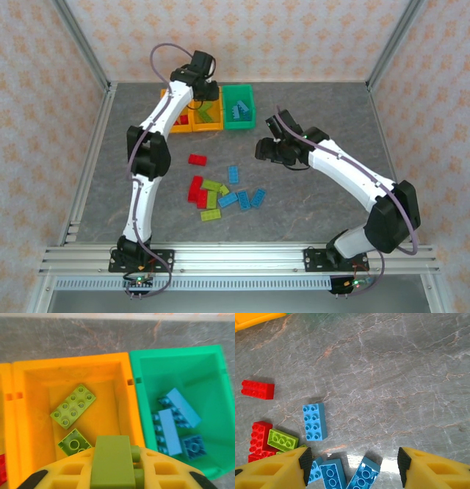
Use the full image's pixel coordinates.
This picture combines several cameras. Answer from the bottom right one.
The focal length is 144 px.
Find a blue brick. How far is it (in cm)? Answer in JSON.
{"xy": [314, 421], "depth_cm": 24.7}
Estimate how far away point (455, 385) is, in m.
0.198
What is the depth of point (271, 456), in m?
0.075
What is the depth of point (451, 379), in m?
0.199
